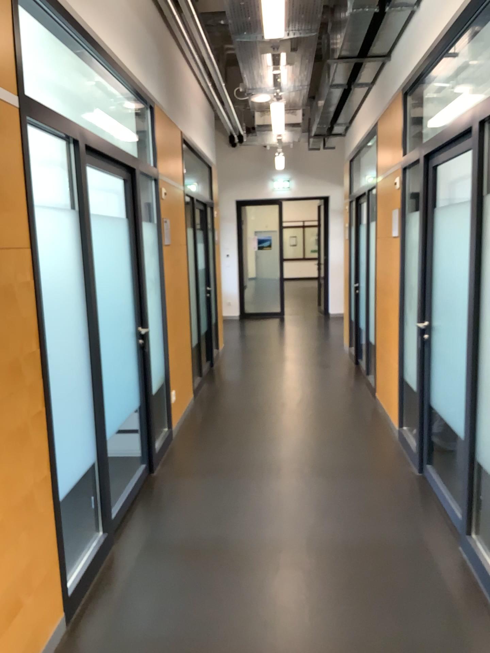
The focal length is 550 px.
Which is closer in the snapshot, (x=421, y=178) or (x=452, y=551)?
(x=452, y=551)

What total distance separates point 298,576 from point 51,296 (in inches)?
67.2

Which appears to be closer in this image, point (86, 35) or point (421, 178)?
point (86, 35)

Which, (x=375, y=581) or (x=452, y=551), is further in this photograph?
(x=452, y=551)

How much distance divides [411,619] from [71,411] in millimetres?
1679

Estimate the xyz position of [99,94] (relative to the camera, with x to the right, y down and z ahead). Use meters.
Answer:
(-1.17, -1.83, 4.43)

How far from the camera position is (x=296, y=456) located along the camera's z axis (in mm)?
3975

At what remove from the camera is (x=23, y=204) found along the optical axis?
1940 mm

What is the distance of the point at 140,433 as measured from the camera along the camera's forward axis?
12.2 ft

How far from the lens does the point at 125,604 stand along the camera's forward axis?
7.86 feet

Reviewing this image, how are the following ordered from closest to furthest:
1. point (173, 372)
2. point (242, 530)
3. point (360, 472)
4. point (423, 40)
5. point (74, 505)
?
point (74, 505) → point (242, 530) → point (423, 40) → point (360, 472) → point (173, 372)

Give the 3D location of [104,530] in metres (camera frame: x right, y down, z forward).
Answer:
(-0.72, 1.09, 2.83)

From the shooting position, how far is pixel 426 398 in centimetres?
373

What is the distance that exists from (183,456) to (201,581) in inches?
61.2

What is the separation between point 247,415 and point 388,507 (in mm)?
1953

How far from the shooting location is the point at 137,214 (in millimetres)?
3551

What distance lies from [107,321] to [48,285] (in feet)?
5.15

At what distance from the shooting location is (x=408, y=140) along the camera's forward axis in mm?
3623

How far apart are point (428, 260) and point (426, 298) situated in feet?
0.87

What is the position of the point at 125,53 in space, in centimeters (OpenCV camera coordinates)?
(-74, -164, 338)

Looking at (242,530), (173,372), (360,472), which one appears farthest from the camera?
(173,372)

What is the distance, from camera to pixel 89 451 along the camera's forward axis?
265 cm

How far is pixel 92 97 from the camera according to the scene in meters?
4.39
